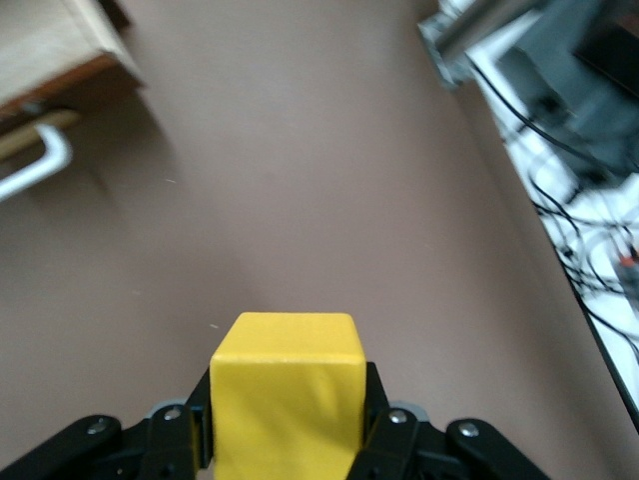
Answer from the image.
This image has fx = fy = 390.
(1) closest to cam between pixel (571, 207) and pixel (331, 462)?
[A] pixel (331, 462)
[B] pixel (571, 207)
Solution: A
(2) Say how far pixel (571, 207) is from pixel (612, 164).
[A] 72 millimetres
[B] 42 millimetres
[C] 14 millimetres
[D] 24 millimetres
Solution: A
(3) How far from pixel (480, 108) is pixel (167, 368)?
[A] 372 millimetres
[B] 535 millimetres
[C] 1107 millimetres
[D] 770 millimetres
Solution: B
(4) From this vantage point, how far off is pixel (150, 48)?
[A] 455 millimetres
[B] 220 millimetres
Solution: A
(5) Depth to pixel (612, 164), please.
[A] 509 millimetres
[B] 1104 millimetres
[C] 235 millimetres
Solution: A
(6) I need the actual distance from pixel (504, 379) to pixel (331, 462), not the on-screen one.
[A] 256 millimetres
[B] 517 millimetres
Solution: B
